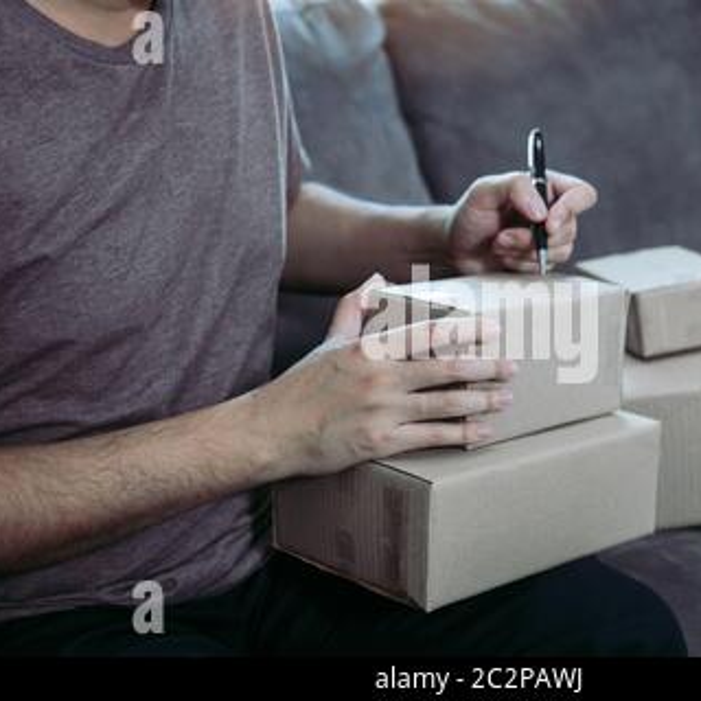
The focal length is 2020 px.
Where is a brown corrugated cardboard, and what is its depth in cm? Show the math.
Pixel: (476, 509)
Edge pixels: (279, 544), (656, 478)
Size in pixels = √((656 - 279)² + (544 - 478)²) = 383 px
Actual size ≈ 27.8 cm
Distance = focal length × actual size / size in pixels = 2020 × 27.8 / 383 = 146.6 cm
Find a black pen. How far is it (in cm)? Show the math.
Pixel: (542, 189)
Edge pixels: (535, 130), (542, 272)
Size in pixels = √((542 - 535)² + (272 - 130)²) = 142 px
Actual size ≈ 11.4 cm
Distance = focal length × actual size / size in pixels = 2020 × 11.4 / 142 = 162.2 cm
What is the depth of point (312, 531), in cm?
151.3
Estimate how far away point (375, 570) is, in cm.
146.8
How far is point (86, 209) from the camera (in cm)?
143.7
